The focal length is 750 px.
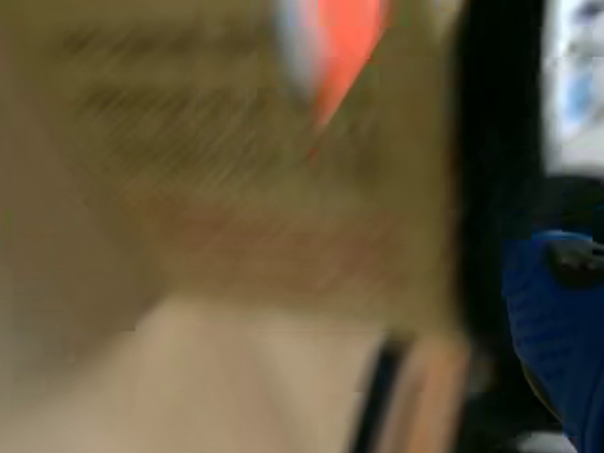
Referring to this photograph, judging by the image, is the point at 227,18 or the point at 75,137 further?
the point at 75,137

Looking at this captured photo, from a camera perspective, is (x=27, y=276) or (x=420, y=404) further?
(x=420, y=404)

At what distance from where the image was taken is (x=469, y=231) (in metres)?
0.167

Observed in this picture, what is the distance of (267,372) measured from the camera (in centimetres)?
33.9

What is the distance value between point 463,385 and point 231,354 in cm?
50.9

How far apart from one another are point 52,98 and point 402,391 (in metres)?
0.425

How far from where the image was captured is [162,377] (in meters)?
0.259

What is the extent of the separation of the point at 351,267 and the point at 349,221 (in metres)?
0.017

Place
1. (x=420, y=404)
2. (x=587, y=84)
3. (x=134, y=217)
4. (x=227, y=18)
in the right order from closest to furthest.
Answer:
(x=227, y=18) → (x=134, y=217) → (x=420, y=404) → (x=587, y=84)

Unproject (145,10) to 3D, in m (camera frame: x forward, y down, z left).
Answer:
(0.152, -0.044, 0.032)

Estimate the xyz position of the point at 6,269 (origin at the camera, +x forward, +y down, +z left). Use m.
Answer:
(0.190, 0.011, 0.077)

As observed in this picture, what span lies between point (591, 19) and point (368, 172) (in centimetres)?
247.6

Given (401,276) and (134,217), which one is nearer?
(401,276)

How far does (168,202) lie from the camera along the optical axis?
20.2 cm

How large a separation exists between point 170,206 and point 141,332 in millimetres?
61

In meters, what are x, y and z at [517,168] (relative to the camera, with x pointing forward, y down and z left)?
(0.171, -0.013, -0.048)

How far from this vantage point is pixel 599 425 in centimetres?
9.2

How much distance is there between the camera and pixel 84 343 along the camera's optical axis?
0.220 m

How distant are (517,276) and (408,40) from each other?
0.053m

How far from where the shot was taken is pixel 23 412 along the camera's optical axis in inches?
7.78

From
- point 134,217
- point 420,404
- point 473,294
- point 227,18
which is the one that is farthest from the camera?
point 420,404

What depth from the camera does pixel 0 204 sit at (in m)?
0.186

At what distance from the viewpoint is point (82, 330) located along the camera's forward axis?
0.719 ft
